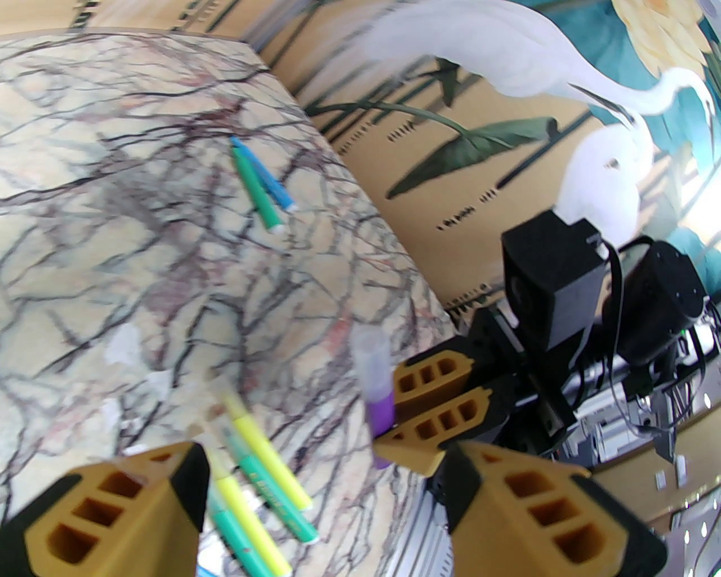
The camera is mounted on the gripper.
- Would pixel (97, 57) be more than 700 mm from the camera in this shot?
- No.
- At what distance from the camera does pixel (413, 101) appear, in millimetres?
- 613 mm.
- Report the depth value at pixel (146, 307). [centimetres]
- 25.9 cm.
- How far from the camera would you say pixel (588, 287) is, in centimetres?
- 12.1 cm.
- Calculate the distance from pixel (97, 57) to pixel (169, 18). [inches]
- 8.0 in.
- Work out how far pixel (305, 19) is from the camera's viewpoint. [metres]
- 0.612 m.
